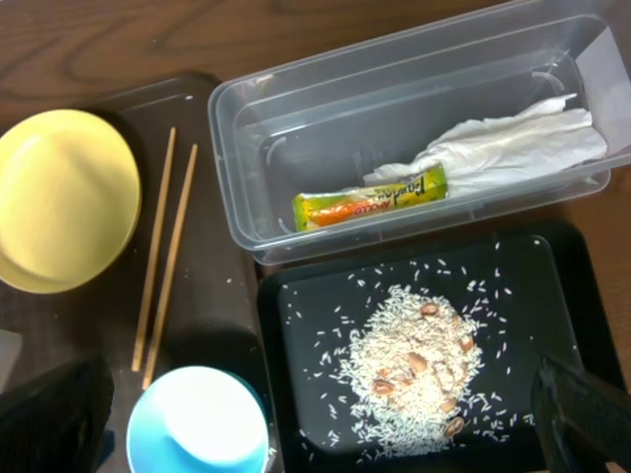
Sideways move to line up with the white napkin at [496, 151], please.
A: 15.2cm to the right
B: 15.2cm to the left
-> A
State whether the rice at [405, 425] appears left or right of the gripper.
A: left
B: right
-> B
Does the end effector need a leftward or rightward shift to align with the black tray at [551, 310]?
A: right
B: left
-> A
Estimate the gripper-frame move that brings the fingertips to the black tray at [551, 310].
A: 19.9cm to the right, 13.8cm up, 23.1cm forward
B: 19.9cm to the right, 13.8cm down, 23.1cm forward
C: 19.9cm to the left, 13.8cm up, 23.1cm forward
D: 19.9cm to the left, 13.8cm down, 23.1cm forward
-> B
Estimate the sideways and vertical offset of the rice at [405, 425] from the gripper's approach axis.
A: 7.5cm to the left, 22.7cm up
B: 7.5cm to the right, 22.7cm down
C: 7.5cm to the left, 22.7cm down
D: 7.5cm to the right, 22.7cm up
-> B
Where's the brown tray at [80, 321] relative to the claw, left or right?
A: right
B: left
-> B
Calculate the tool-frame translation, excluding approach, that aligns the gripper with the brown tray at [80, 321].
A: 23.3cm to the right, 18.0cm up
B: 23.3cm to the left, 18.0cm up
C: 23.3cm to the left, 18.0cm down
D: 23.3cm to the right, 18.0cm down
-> C
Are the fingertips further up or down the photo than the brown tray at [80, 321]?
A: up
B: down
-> B
